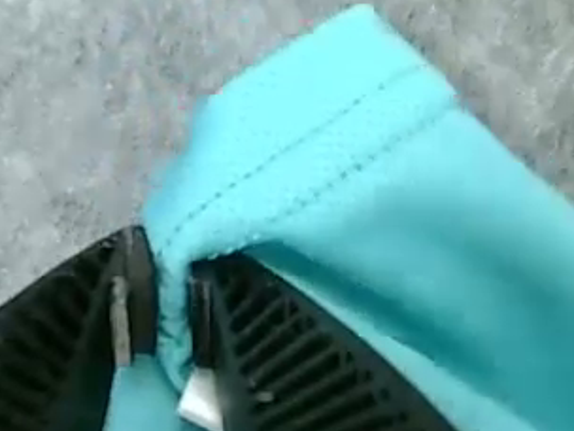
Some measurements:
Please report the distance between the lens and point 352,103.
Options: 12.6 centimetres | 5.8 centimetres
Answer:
12.6 centimetres
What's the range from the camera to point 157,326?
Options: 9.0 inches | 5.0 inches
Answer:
5.0 inches
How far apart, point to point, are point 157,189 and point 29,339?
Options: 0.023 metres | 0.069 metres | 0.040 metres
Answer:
0.040 metres
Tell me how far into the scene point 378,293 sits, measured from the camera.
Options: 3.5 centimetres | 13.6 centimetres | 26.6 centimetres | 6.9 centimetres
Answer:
13.6 centimetres
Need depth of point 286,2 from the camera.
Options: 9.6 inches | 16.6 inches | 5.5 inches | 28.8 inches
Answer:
5.5 inches
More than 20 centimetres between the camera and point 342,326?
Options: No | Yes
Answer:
No
